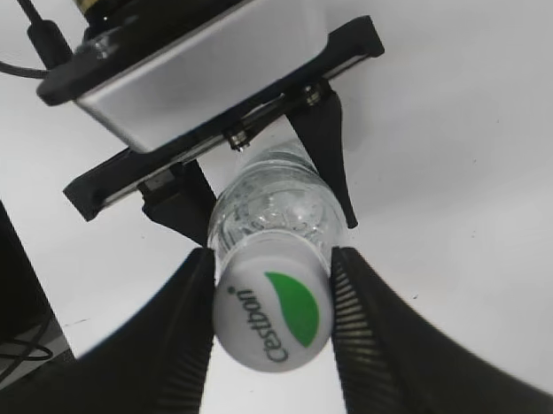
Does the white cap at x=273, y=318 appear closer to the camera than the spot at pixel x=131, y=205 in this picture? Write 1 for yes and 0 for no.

1

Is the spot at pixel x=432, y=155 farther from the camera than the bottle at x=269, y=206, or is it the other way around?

the spot at pixel x=432, y=155

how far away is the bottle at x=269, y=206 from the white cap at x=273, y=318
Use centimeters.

6.0 centimeters

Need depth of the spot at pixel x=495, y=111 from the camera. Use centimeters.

27.2 centimeters

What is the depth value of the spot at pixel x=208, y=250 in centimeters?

11.6 centimeters

